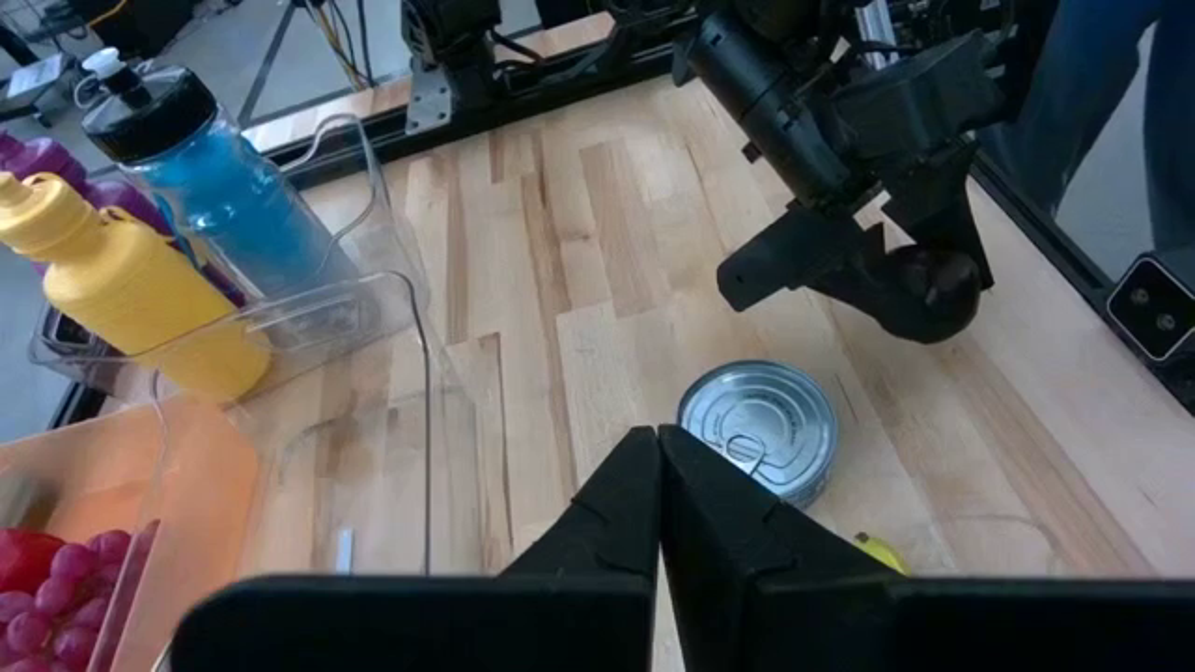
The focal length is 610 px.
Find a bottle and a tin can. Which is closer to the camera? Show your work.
Bottle: pixel (122, 282), depth ≈ 37.9 cm
Tin can: pixel (757, 409), depth ≈ 33.1 cm
Comparison: 33.1 < 37.9
Closer to the camera: tin can
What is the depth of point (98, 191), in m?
0.42
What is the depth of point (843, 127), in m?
0.29
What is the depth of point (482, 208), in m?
0.55
